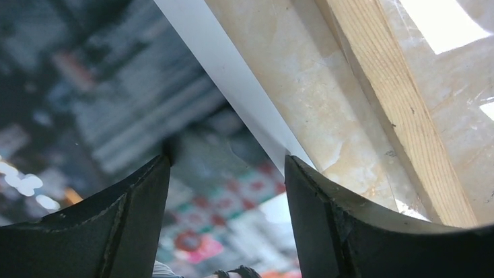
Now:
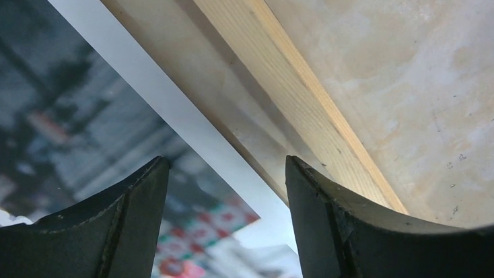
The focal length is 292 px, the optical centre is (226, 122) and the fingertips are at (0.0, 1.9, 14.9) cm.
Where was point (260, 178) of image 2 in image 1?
[299, 145]
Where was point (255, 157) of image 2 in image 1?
[296, 119]
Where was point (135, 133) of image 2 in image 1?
[170, 84]
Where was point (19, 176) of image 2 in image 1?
[35, 127]
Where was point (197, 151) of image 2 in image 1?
[235, 109]
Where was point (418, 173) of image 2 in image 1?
[463, 148]
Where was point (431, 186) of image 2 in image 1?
[474, 164]
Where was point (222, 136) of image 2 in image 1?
[265, 93]
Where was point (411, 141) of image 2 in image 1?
[461, 112]
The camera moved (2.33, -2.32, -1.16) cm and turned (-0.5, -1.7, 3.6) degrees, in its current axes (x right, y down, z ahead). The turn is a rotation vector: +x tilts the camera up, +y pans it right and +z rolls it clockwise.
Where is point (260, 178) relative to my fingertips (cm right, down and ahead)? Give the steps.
Same point in image 1: (299, 145)
Lens distortion: small
Corrected for the turn = (299, 145) rotated by (0.5, 1.7, -3.6) degrees = (309, 138)
Shift in x = 309 - 260 = 49 px
Pixels from centre = 309 - 226 = 83 px
Depth = (focal length × move right - pixels from centre × move ahead) / shift = (292 × 2.33 - 83 × (-1.16)) / 49 = (680.36 - (-96.28)) / 49 = 776.64 / 49 = 15.8 cm
Right of the camera = (x - centre x) × depth / focal length = (260 - 226) × 15.8 / 292 = 1.8 cm
Down from the camera = (y - centre y) × depth / focal length = (178 - 122) × 15.8 / 292 = 3.0 cm
Offset = (right, down, depth) - fingertips = (1.8, 3.0, 15.8) - (0.0, 1.9, 14.9) = (1.8, 1.1, 0.9) cm
Between the fingers? maybe
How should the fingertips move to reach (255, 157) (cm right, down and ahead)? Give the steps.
Same point in image 1: (296, 119)
Lens distortion: small
Corrected for the turn = (296, 119) rotated by (0.5, 1.7, -3.6) degrees = (305, 112)
Shift in x = 305 - 255 = 50 px
Pixels from centre = 305 - 226 = 79 px
Depth = (focal length × move right - pixels from centre × move ahead) / shift = (292 × 2.33 - 79 × (-1.16)) / 50 = (680.36 - (-91.64)) / 50 = 772 / 50 = 15.4 cm
Right of the camera = (x - centre x) × depth / focal length = (255 - 226) × 15.4 / 292 = 1.5 cm
Down from the camera = (y - centre y) × depth / focal length = (157 - 122) × 15.4 / 292 = 1.8 cm
Offset = (right, down, depth) - fingertips = (1.5, 1.8, 15.4) - (0.0, 1.9, 14.9) = (1.5, -0.1, 0.5) cm
Between the fingers? yes
